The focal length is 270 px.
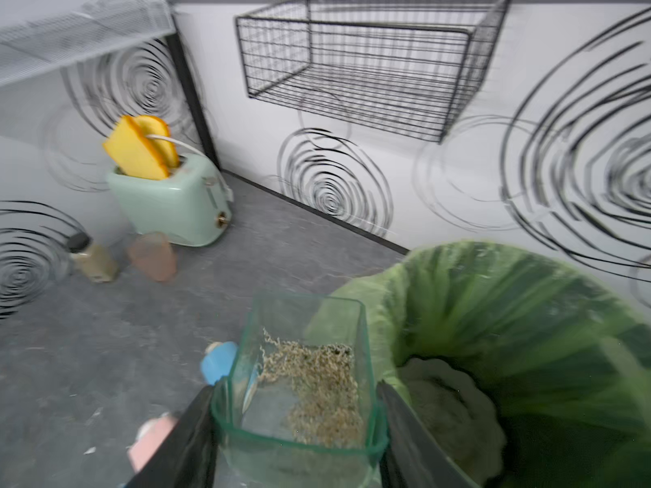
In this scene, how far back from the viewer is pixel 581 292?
0.248 metres

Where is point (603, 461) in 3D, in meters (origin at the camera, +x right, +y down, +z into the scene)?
(0.198, 0.146, 0.220)

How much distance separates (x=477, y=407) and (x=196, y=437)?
0.415 meters

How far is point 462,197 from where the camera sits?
499 mm

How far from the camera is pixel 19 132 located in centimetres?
46.1

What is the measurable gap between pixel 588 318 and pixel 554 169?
0.239 m

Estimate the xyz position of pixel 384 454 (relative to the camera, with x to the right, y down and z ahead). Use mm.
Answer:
(18, 61, 88)

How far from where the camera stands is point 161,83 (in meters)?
0.646

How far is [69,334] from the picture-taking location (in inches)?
18.33

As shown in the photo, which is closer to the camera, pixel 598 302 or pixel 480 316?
pixel 598 302

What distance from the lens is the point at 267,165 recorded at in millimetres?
731

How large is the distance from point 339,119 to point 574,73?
326mm

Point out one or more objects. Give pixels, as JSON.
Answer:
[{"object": "tray", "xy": [273, 312]}, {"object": "shavings", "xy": [316, 380]}]

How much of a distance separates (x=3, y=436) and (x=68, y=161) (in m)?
0.484

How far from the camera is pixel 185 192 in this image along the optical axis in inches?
19.73

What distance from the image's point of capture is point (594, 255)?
44.3 cm

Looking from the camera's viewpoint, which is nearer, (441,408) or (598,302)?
(598,302)

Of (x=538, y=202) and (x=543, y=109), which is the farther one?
(x=538, y=202)
